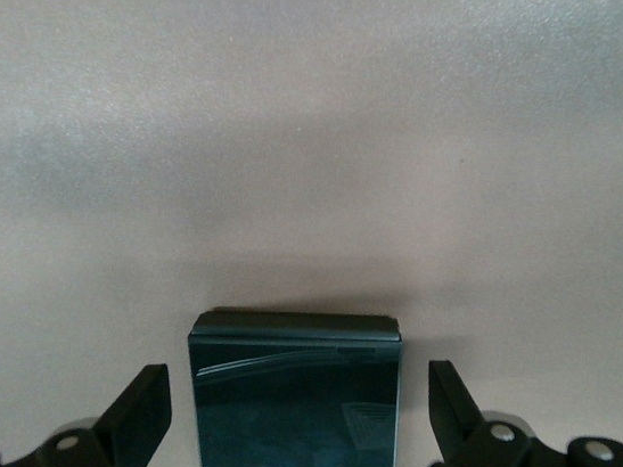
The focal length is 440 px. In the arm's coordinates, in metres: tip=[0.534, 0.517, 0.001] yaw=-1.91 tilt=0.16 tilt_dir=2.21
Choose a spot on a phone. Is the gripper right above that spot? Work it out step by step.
Phone: at (295, 402)
Spot straight below the gripper: (299, 370)
Offset right in the picture: about 0.000 m
Offset up in the picture: about -0.001 m
Picture right, in the arm's axes = (cos(yaw), sin(yaw)) = (cos(-1.91), sin(-1.91)) = (-0.333, -0.943)
Picture up, in the arm's axes = (-sin(yaw), cos(yaw)) = (0.943, -0.333)
Move = offset right * picture right + offset up * picture up = 0.000 * (-0.333, -0.943) + (-0.001) * (0.943, -0.333) = (-0.001, 0.000) m
Target = tip + move = (0.534, 0.517) + (-0.001, 0.000) = (0.533, 0.517) m
Distance to move = sqrt((-0.001)^2 + 0.000^2) = 0.001 m
Lined up (within 0.02 m)? 0.001 < 0.02, so yes
